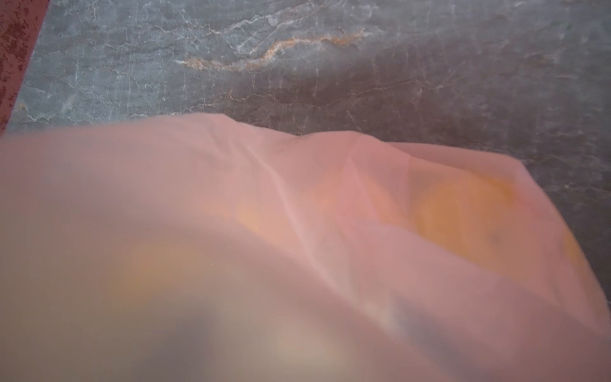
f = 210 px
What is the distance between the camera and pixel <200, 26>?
21.3 cm.
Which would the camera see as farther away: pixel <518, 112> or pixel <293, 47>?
Pixel <293, 47>, it's more distant.
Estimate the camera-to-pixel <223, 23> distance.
That's 20.8 cm.
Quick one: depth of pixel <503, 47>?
About 15.3 cm.
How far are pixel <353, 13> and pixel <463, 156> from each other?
Somewhere around 13.8 cm.
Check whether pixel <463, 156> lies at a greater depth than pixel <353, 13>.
No.
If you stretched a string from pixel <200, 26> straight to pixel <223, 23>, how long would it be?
They're about 2.5 cm apart.
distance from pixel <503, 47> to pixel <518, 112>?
Somewhere around 4.6 cm.
